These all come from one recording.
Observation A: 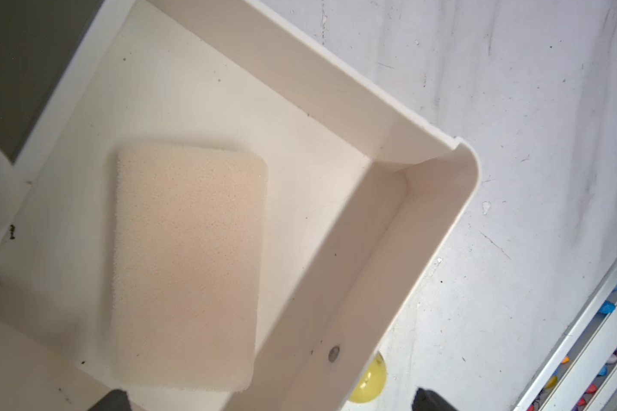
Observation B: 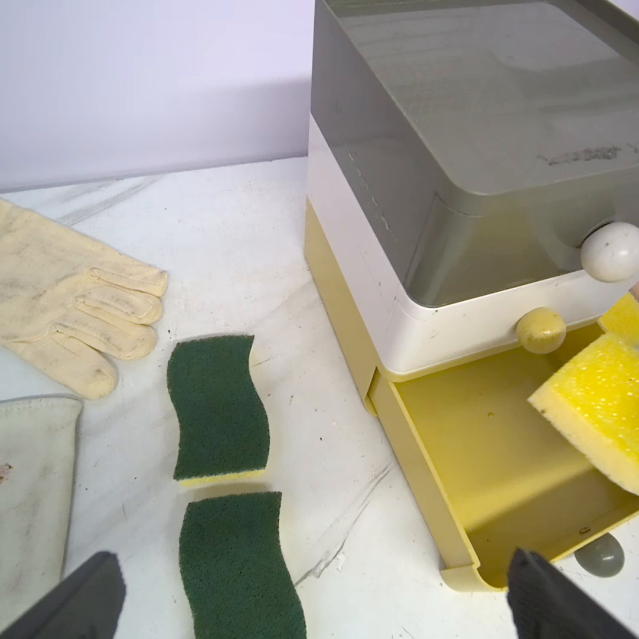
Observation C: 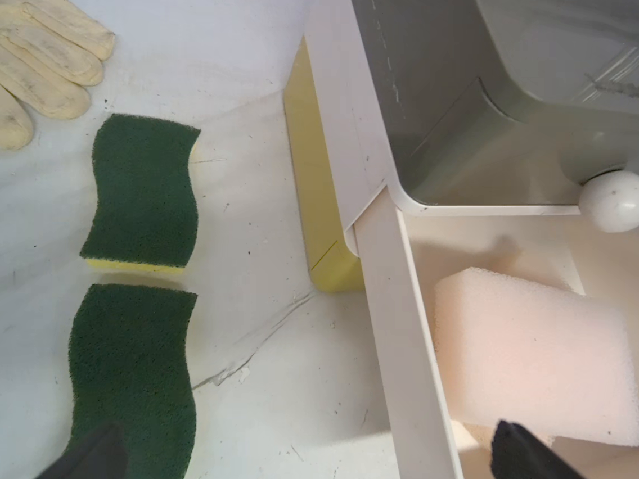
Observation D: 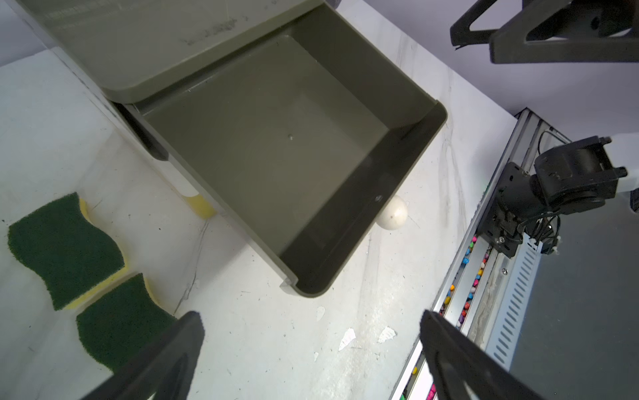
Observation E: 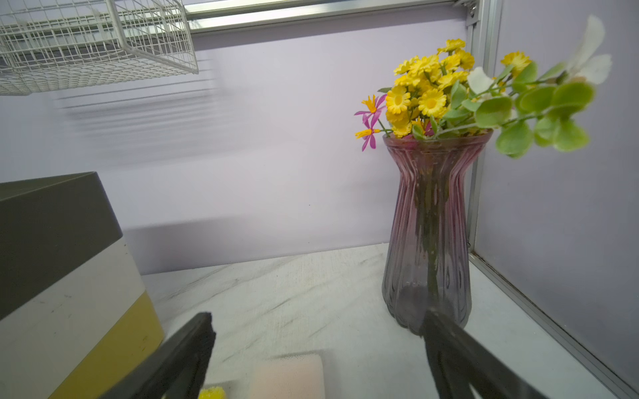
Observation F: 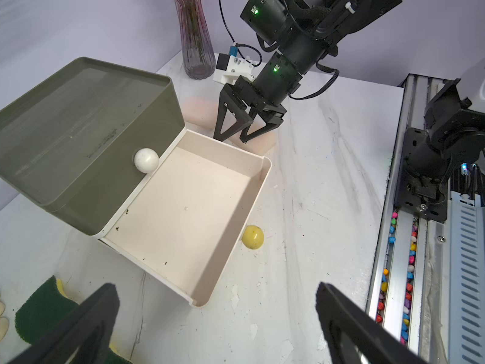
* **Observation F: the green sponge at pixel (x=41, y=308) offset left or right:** left: 28 centimeters
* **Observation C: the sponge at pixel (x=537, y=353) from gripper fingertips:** 15 centimeters
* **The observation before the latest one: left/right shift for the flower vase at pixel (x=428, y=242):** right: 12 centimeters
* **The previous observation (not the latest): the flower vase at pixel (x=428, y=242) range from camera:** 24 centimeters
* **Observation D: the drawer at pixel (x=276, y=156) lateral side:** left
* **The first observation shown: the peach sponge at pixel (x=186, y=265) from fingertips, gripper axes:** left: 4 centimeters, up: 1 centimeter, forward: 6 centimeters
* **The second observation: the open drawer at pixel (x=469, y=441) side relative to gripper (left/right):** right
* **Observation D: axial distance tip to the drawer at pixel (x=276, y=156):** 14 centimeters
